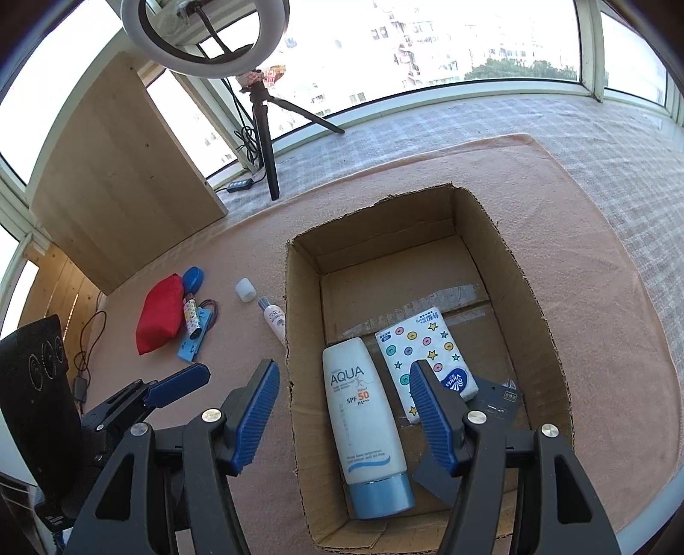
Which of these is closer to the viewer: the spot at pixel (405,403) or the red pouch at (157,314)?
The spot at pixel (405,403).
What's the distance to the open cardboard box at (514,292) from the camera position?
~16 cm.
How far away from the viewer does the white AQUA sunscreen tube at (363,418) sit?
~17 cm.
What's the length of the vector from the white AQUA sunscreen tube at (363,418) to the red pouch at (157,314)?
~32 cm.
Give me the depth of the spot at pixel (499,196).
~25 cm.
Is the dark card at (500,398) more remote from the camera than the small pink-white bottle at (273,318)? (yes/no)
No.
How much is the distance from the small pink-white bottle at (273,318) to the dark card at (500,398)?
~22 cm.
